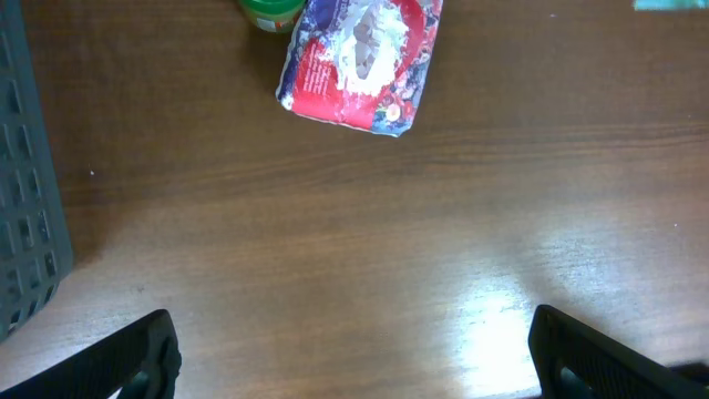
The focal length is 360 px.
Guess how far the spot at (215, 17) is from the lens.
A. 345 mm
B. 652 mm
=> A.
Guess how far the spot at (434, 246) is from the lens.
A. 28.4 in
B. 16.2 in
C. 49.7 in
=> B.
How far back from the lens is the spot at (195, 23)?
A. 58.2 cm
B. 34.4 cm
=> B.
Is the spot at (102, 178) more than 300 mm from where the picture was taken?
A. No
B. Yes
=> B.
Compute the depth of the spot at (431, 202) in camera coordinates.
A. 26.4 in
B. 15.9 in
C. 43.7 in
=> B.
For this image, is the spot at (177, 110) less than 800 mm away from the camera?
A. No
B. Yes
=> B.
